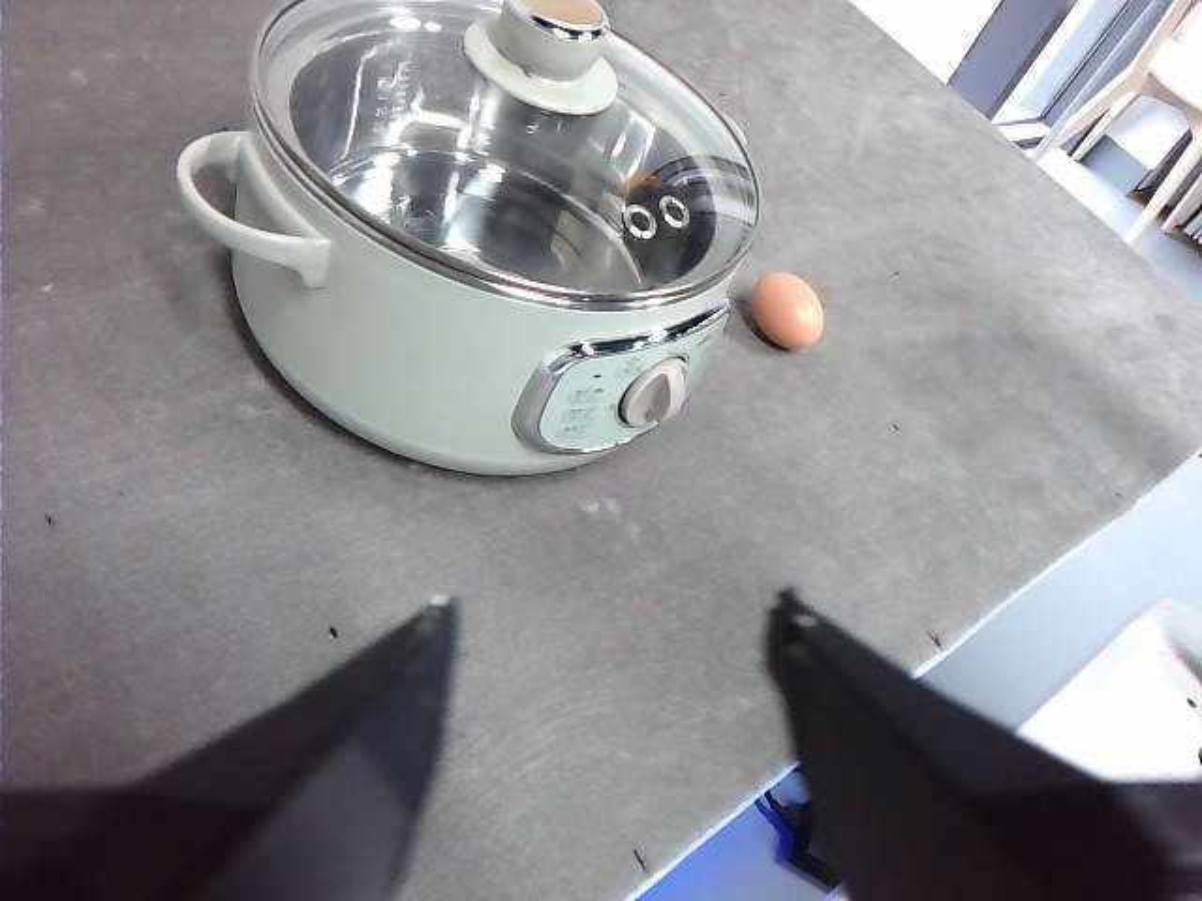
The brown egg near (785, 308) has a width of 0.048 m.
Out of the brown egg near (785, 308) and the pot, the one further from the camera is the brown egg.
